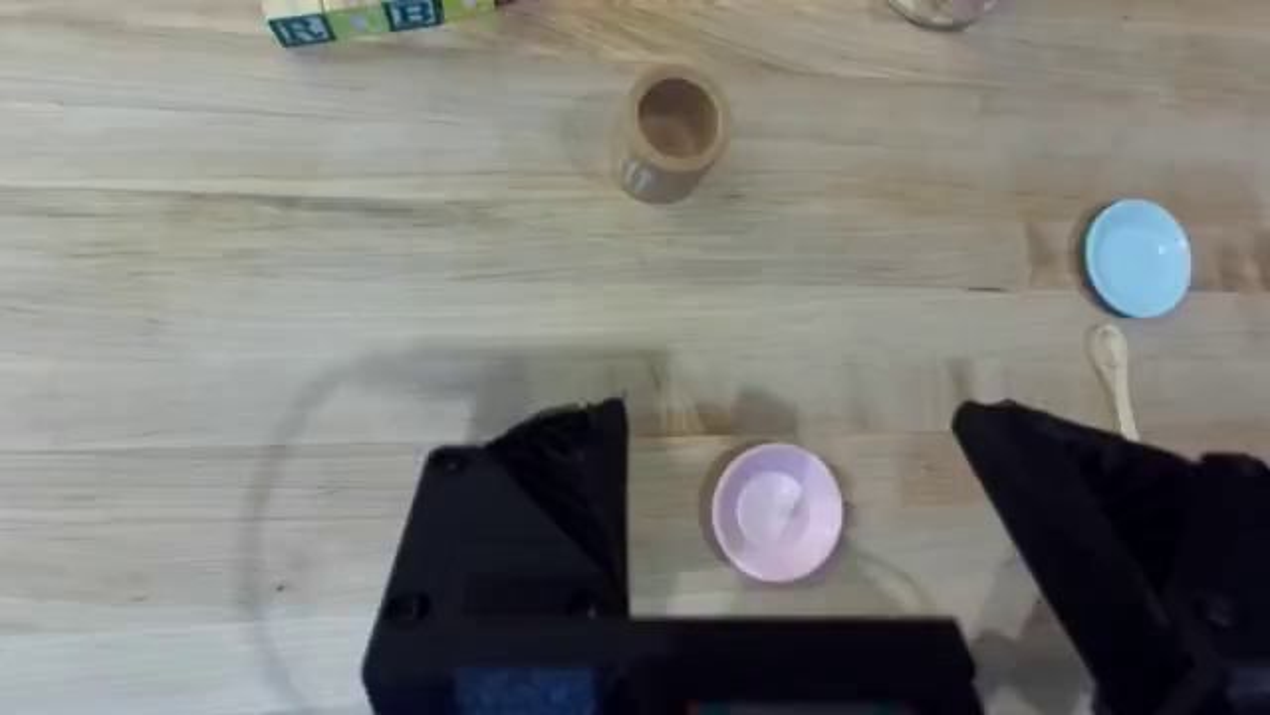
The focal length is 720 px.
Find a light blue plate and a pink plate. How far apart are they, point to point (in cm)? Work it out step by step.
Light blue plate: at (1138, 259), depth ≈ 48.3 cm
Pink plate: at (780, 511), depth ≈ 42.8 cm
Difference in the image plane ≈ 29.6 cm
Depth difference = 48.3 - 42.8 = 5.5 cm
Total distance = sqrt(difference in the image plane^2 + depth difference^2) = sqrt(29.6^2 + 5.5^2) = 30.1 cm
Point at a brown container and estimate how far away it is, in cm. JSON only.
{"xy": [675, 132], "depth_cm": 42.3}
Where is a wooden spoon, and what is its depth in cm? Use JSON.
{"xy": [1112, 368], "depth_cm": 47.7}
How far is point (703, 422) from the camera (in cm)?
43.0
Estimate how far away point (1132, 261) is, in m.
0.483
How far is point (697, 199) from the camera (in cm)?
44.1
